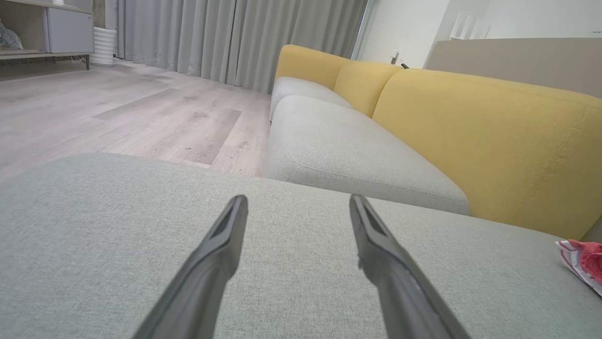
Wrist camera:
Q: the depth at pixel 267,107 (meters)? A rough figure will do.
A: Pixel 267,107 sits about 2.66m away.
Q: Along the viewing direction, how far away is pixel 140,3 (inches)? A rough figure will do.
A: About 118in from the camera.
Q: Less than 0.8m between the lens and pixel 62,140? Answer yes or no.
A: no
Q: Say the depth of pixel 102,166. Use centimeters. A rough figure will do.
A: The camera is 34cm from pixel 102,166.
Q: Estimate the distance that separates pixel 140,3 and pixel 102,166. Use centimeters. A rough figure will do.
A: Best guess: 366cm.
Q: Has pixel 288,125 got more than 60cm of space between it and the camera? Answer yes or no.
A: yes
